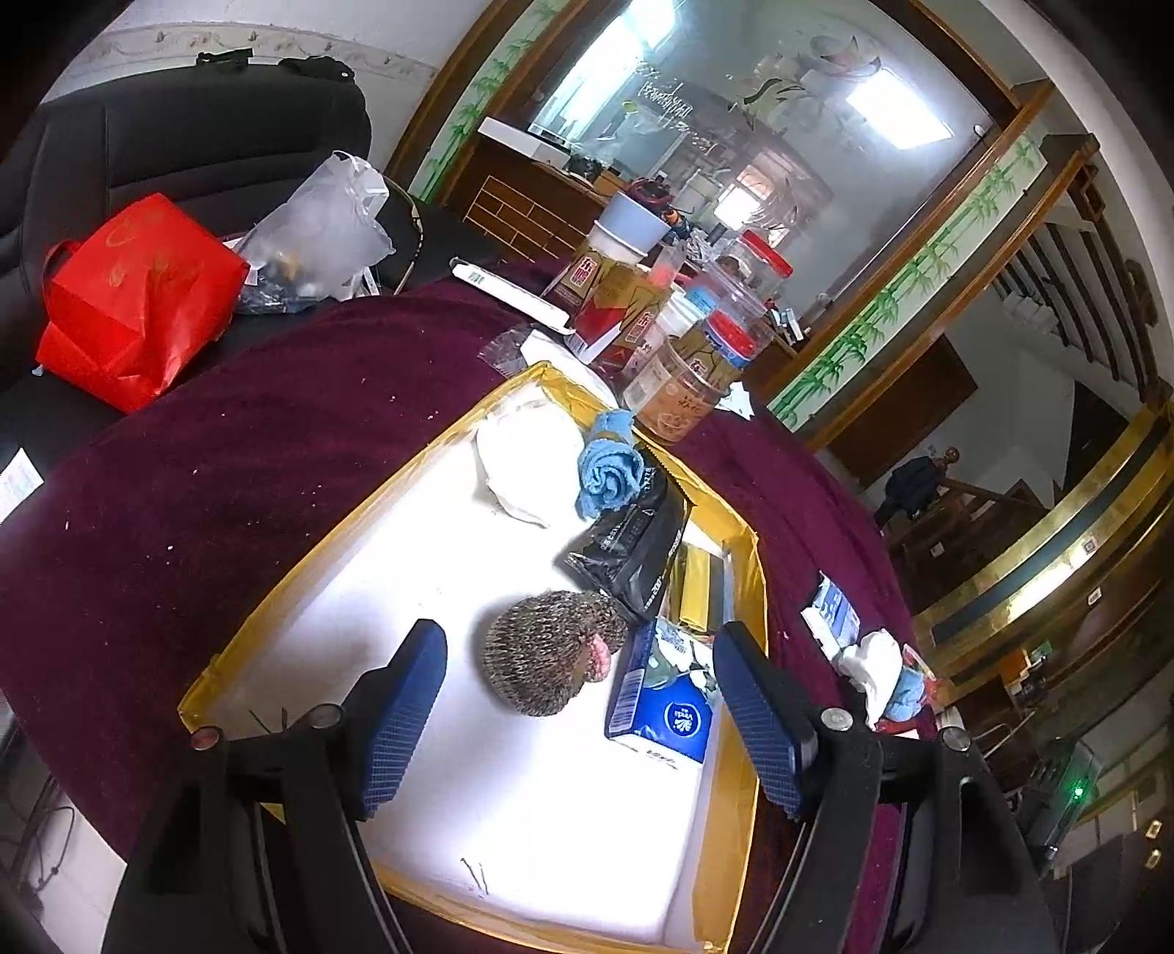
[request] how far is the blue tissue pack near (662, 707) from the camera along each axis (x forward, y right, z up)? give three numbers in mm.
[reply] 213, 42, -103
